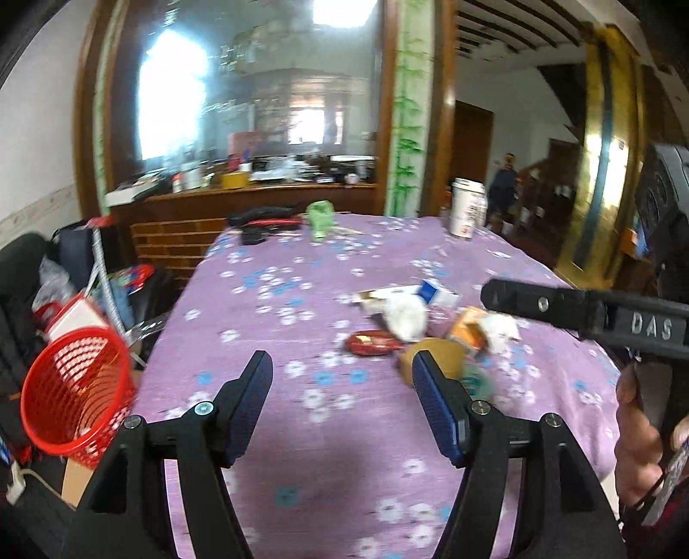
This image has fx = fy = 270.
Can you tell how far the purple flowered tablecloth at <302, 293> is from the camera? Answer in cm. If it isn't there, say none.

44.1 cm.

Say whether the spot at <504, 108> sits closer to the lens than the spot at <470, 389> does.

No.

The spot at <147, 412> nearer to the lens than the spot at <346, 290>?

Yes.

